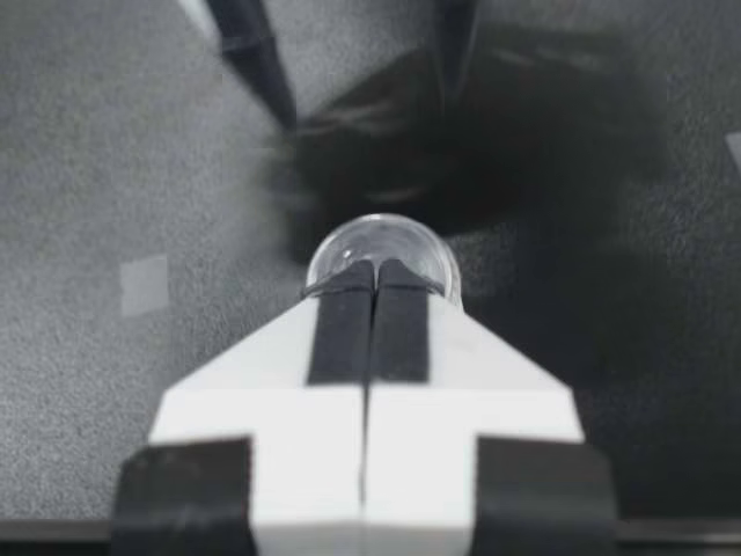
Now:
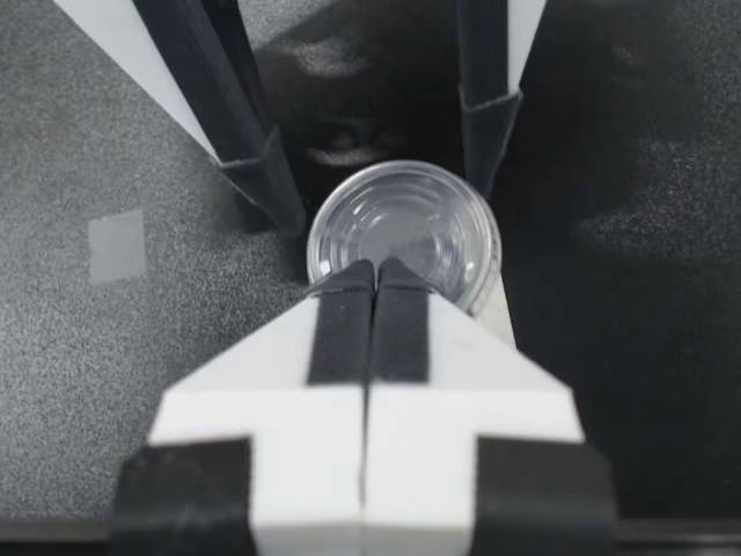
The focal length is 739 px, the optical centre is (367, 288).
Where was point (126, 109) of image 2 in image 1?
[155, 172]
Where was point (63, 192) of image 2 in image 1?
[99, 241]
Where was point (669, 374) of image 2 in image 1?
[598, 388]
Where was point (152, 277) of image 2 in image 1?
[173, 310]
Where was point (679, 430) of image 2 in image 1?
[605, 433]
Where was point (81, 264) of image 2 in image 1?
[114, 300]
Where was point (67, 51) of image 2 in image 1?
[106, 124]
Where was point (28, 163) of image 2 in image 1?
[70, 216]
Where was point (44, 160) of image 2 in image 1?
[84, 213]
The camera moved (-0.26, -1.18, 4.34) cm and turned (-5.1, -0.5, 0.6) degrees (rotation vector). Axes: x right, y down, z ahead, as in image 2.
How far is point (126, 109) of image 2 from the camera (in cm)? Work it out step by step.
Match in image 1: (155, 172)
Lens distortion: small
Without the rotation = (155, 172) rotated by (5.1, 0.5, -0.6) degrees = (157, 106)
Parallax in x = 157 - 126 = 31 px
Pixels from centre = 157 - 367 = -210 px
Depth = (focal length × move right - pixels from centre × move ahead) / parallax = (739 × (-0.26) - (-210) × 4.34) / 31 = (-192.14 - (-911.4)) / 31 = 719.26 / 31 = 23.2 cm
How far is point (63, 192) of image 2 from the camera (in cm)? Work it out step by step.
Match in image 1: (99, 241)
Lens distortion: small
Without the rotation = (99, 241) rotated by (5.1, 0.5, -0.6) degrees = (103, 177)
Parallax in x = 103 - 63 = 40 px
Pixels from centre = 103 - 367 = -264 px
Depth = (focal length × move right - pixels from centre × move ahead) / parallax = (739 × (-0.26) - (-264) × 4.34) / 40 = (-192.14 - (-1145.76)) / 40 = 953.62 / 40 = 23.8 cm
